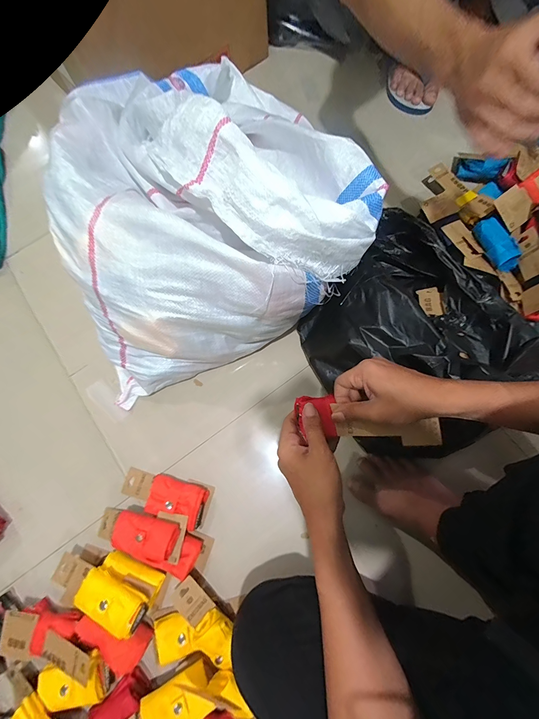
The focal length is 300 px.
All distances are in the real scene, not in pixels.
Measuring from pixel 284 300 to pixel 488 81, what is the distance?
1.072ft

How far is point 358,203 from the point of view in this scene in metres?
0.41

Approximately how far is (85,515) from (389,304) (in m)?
0.63

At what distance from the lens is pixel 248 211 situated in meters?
0.37

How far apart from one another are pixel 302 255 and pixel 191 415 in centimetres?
36.2

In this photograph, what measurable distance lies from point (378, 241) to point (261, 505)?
56.1cm

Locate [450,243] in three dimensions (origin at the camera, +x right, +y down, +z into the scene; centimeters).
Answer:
(36.6, -23.3, 60.4)

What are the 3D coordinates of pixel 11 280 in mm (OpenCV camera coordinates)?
(-565, -173, 656)

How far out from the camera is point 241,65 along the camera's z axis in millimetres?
746

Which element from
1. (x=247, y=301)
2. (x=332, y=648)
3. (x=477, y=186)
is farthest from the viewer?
(x=477, y=186)

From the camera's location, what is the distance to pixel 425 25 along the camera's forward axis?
1.221 feet

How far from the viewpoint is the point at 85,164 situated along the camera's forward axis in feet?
1.61

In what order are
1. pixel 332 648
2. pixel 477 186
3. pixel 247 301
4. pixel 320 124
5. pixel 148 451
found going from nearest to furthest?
pixel 332 648 < pixel 247 301 < pixel 148 451 < pixel 477 186 < pixel 320 124

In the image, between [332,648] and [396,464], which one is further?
[396,464]

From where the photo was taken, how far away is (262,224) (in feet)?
1.21

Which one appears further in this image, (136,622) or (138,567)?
(138,567)

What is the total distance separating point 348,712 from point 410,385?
313mm

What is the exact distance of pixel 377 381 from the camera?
1.188 feet

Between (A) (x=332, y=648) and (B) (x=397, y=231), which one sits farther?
(B) (x=397, y=231)

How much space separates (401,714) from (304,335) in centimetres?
48.8

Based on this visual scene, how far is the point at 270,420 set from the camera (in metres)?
0.55

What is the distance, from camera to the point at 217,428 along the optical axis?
0.57m

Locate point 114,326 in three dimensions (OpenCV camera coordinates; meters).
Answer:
(-0.246, -0.053, 0.476)
